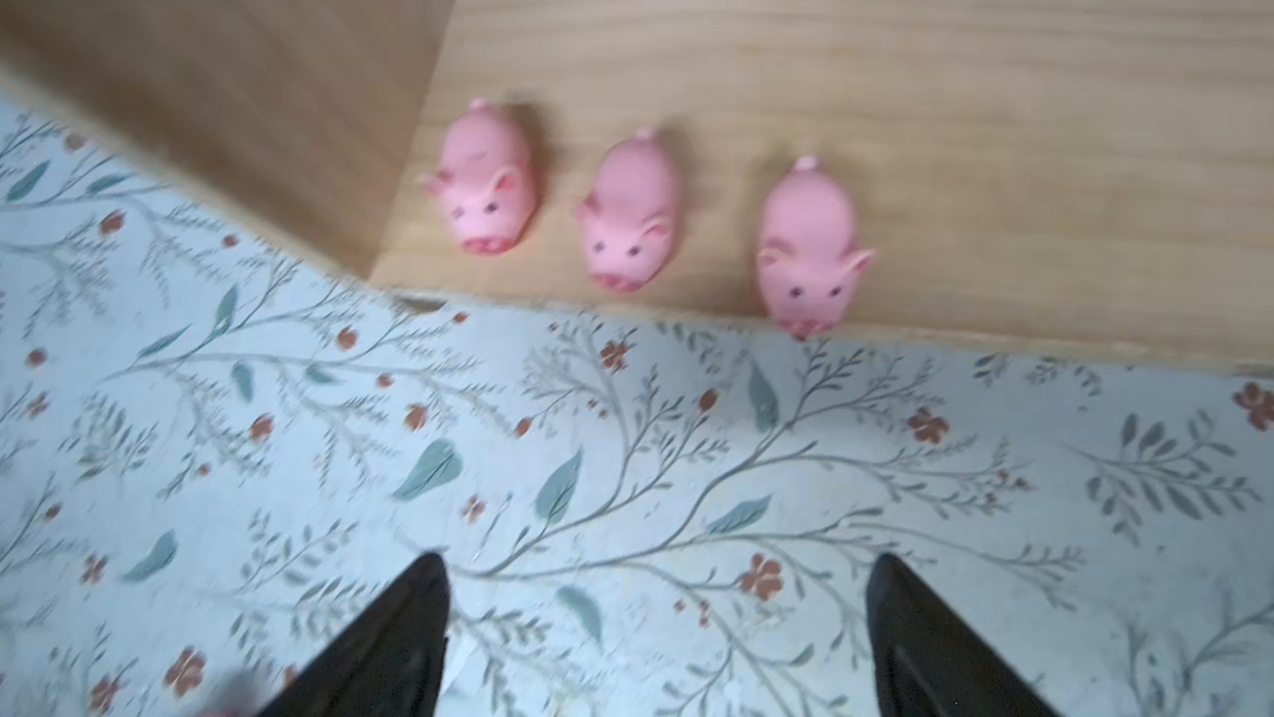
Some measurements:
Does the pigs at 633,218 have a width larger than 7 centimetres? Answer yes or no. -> No.
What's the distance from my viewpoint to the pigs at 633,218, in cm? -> 16.2 centimetres.
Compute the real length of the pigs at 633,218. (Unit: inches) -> 1.8 inches.
